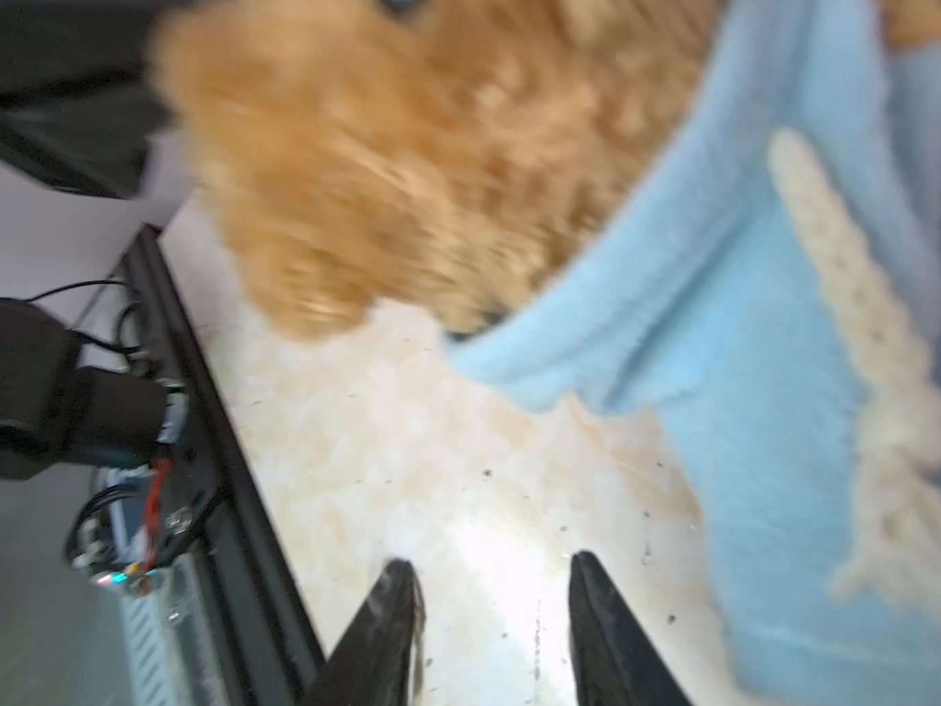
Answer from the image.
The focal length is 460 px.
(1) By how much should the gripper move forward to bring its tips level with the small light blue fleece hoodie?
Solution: 1.4 cm
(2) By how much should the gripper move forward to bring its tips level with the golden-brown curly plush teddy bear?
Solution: 1.9 cm
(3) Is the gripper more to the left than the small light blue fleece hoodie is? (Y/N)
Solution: Y
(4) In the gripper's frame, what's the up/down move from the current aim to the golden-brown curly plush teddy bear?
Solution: up 8.4 cm
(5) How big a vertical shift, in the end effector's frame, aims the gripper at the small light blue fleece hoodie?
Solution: up 4.8 cm
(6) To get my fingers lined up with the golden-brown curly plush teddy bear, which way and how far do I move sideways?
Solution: left 0.8 cm
